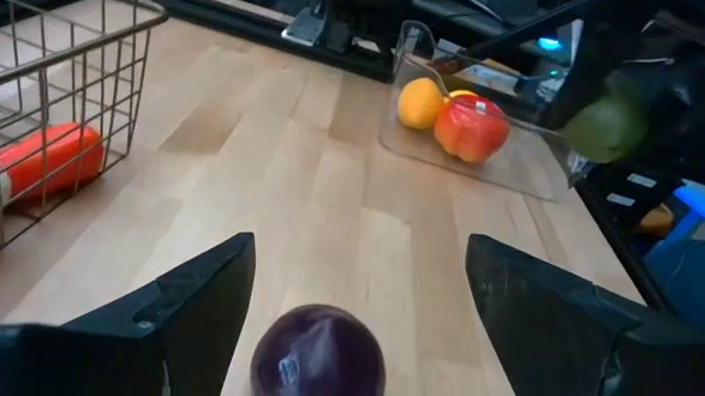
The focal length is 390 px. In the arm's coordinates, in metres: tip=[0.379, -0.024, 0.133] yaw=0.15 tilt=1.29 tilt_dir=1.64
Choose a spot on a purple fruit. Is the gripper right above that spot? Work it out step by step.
Purple fruit: pixel (315, 351)
Spot straight below the gripper: below the picture
Error right in the picture ≈ 0.009 m
Error up in the picture ≈ 0.027 m
Picture right, in the arm's axes = (cos(yaw), sin(yaw)) = (cos(0.15), sin(0.15)) = (0.989, 0.149)
Picture up, in the arm's axes = (-sin(yaw), cos(yaw)) = (-0.149, 0.989)
Move = error right × picture right + error up × picture up = 0.009 × (0.989, 0.149) + 0.027 × (-0.149, 0.989) = (0.005, 0.028) m
Target = tip + move = (0.379, -0.024) + (0.005, 0.028) = (0.384, 0.004) m
Distance to move = √(0.005² + 0.028²) = 0.028 m
Lined up (within 0.02 m)? 0.028 ≥ 0.02, so no
